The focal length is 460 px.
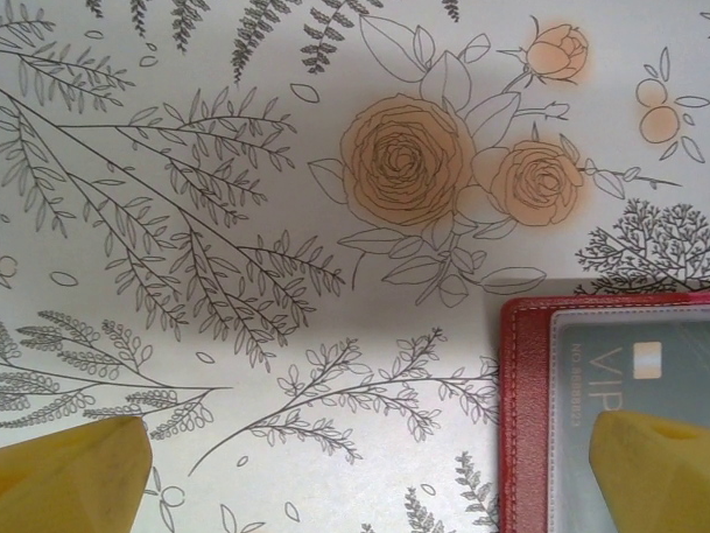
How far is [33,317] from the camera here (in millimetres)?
135

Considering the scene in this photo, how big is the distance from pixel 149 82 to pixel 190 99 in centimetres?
1.3

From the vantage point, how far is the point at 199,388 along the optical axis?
137mm

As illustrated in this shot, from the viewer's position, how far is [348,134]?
136 mm

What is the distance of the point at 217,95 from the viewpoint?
134mm

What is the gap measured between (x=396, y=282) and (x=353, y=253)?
1.6 centimetres

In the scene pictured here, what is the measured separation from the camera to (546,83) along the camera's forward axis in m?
0.136

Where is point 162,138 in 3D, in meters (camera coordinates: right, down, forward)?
(-0.057, -0.038, 0.134)

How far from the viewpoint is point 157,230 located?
0.443ft

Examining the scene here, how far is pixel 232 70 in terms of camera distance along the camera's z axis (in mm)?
134

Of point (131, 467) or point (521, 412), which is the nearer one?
point (131, 467)

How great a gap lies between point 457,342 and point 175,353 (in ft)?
0.281

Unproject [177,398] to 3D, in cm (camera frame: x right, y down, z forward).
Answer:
(-5.4, 4.0, 13.7)

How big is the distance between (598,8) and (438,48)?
5.1 cm

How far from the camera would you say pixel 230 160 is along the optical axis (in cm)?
13.5

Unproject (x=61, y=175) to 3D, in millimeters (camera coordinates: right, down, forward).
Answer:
(-86, -27, 134)

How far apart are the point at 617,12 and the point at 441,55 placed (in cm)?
5.6

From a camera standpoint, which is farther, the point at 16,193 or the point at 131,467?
the point at 16,193

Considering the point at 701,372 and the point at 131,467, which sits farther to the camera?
the point at 701,372

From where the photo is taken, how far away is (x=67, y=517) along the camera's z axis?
7.0cm

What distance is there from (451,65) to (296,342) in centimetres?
9.5
